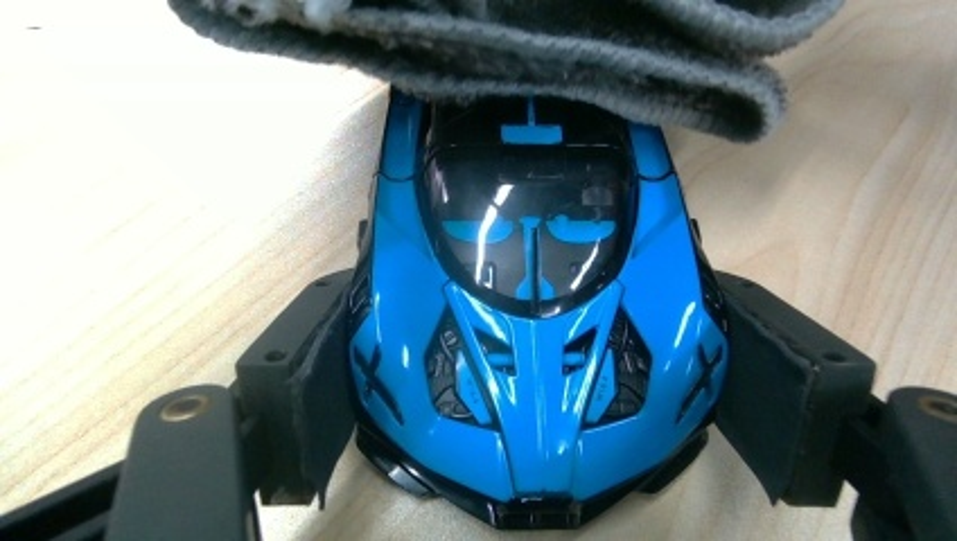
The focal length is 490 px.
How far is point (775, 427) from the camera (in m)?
0.07
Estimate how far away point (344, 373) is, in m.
0.08
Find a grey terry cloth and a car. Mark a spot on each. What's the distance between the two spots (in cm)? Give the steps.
Grey terry cloth: at (655, 59), depth ≈ 8.4 cm
Car: at (536, 323), depth ≈ 7.8 cm
Offset in the image plane ≈ 5.0 cm
Depth offset = 8.4 − 7.8 = 0.6 cm
Total distance = √(offset in the image plane² + depth offset²) = √(5.0² + 0.6²) = 5.0 cm
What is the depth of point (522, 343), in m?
0.08
